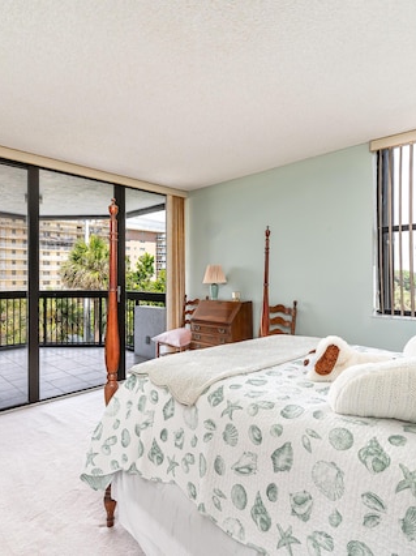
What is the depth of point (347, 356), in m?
1.59
